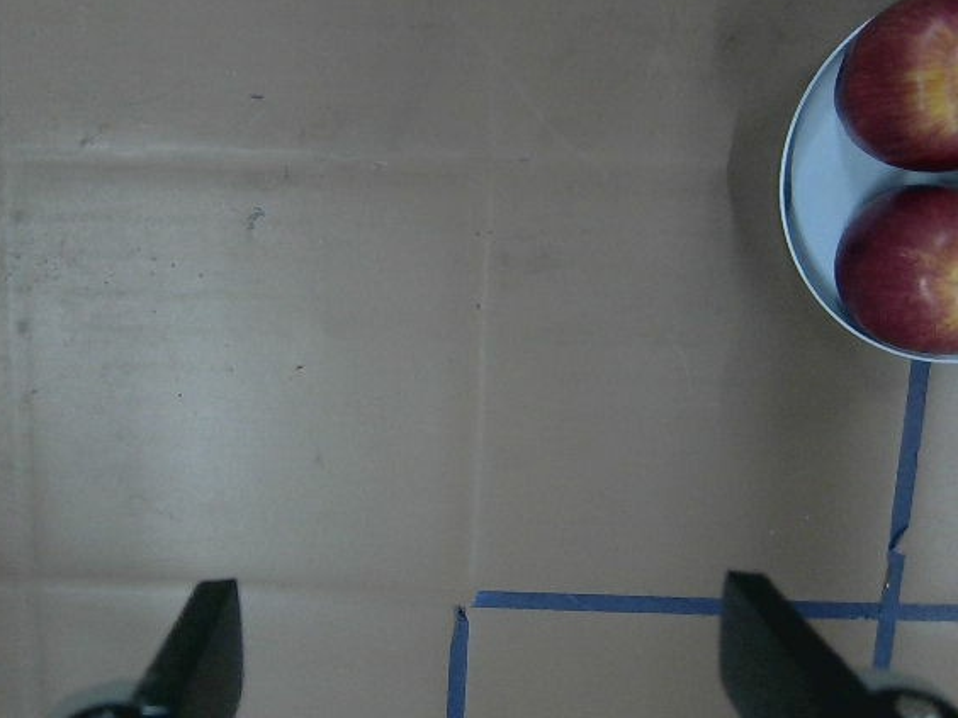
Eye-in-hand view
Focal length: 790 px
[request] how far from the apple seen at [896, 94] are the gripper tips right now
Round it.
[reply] My estimate: 0.29 metres.
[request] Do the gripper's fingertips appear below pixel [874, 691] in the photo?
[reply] No.
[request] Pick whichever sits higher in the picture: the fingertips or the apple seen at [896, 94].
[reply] In the picture, the apple seen at [896, 94] appears higher than the fingertips.
